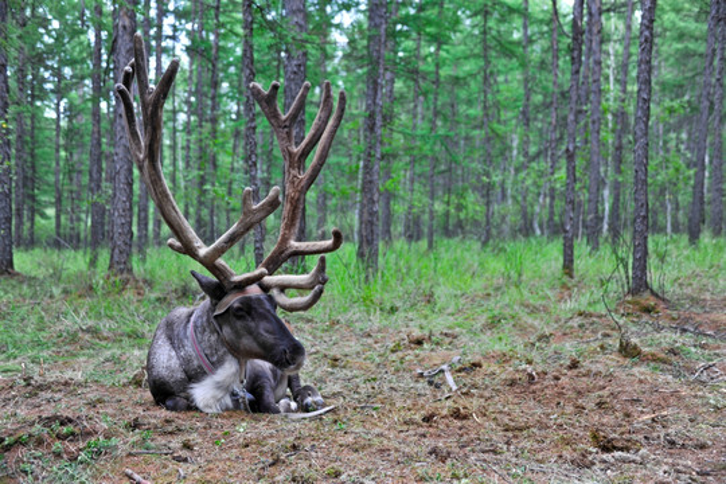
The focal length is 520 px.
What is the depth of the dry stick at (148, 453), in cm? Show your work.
Endpoints: (128, 453), (173, 452)
Physical size ≈ 25.9 cm
Apparent size = sqrt((173 - 128)^2 + (453 - 452)^2) = 45 px
Distance from the camera = focal length * physical size / apparent size = 520 * 25.9 / 45 = 299.3 cm
